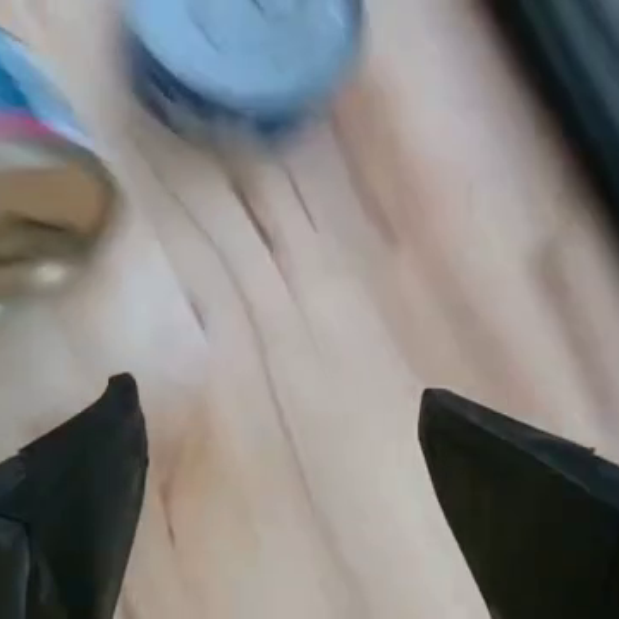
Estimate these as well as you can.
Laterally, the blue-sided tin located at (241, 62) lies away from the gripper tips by 0.010 metres to the left.
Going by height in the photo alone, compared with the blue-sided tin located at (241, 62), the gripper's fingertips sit lower.
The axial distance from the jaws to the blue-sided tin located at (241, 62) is 0.090 metres.
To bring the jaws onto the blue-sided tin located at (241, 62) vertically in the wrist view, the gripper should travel 0.067 metres up.
